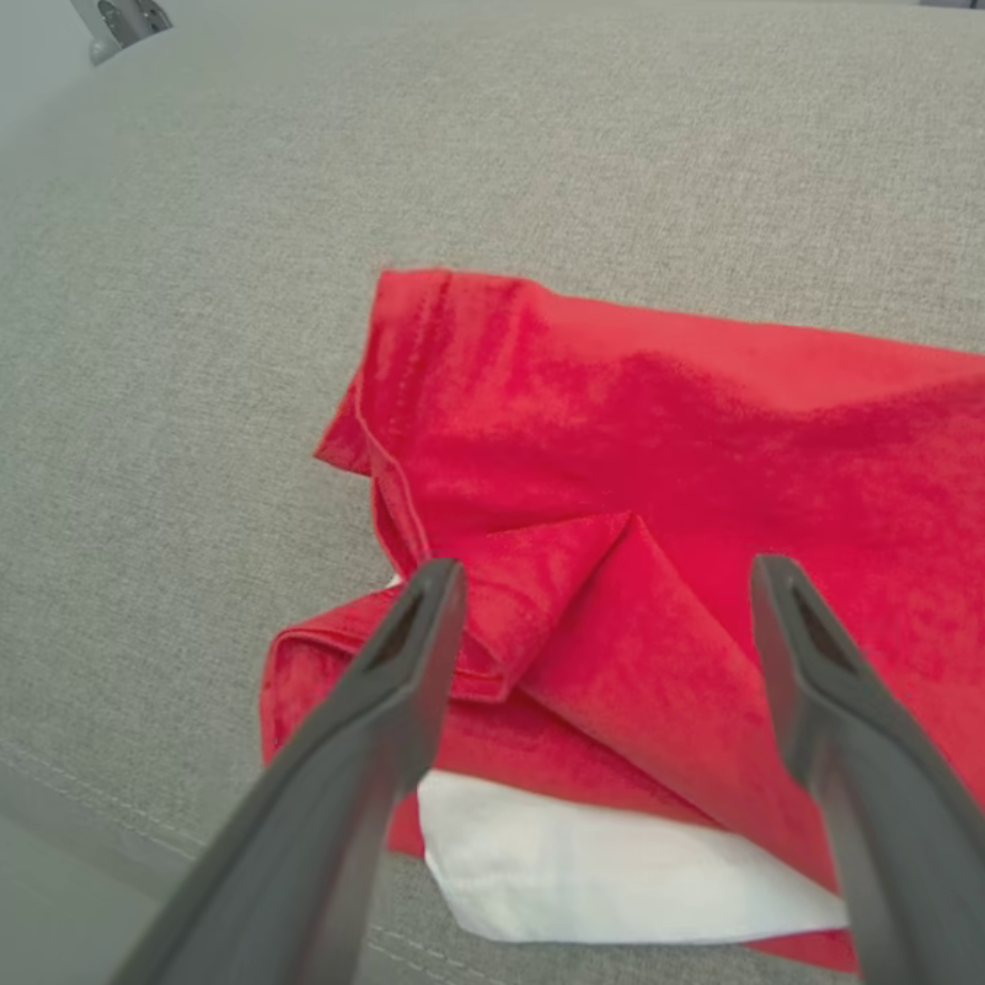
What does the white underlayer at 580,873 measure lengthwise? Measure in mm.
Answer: 99
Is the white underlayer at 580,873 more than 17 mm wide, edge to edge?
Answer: yep
